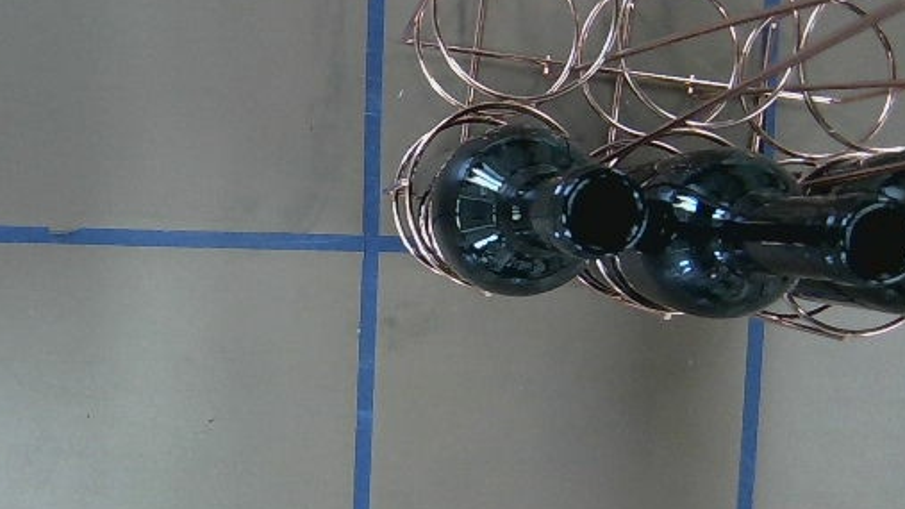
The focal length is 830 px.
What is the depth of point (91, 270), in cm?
48.8
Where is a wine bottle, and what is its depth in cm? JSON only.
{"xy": [498, 179], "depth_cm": 32.7}
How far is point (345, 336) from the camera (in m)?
0.494
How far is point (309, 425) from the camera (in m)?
0.497
